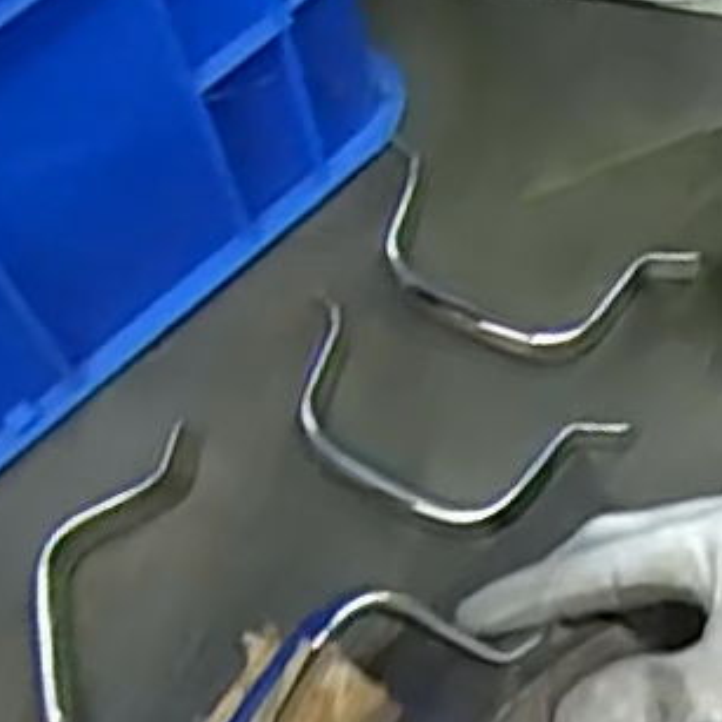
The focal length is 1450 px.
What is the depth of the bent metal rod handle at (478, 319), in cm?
51.5
